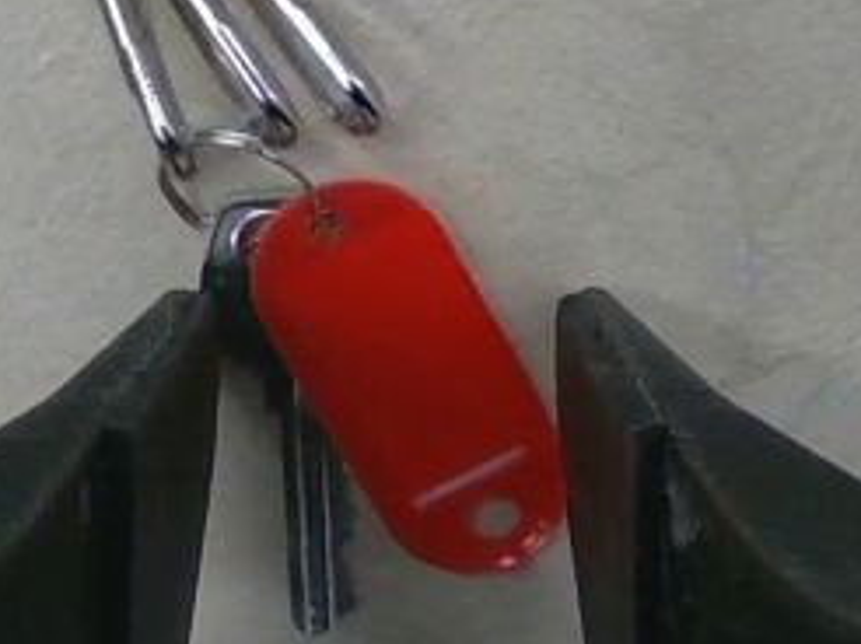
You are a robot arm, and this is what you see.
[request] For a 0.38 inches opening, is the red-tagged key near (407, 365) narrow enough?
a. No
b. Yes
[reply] a.
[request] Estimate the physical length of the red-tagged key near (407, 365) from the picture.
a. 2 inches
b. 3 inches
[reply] a.
